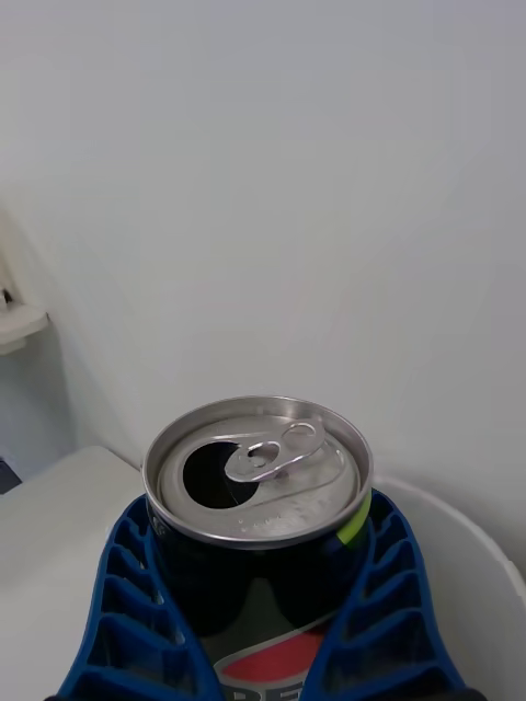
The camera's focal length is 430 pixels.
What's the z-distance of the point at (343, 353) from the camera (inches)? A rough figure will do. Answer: About 12 in
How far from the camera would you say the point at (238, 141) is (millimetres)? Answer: About 302 mm
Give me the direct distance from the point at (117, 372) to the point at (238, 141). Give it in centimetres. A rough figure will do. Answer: About 41 cm
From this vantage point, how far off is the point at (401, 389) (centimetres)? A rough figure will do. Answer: About 29 cm
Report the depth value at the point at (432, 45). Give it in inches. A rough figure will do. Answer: About 8 in
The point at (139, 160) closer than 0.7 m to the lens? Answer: Yes
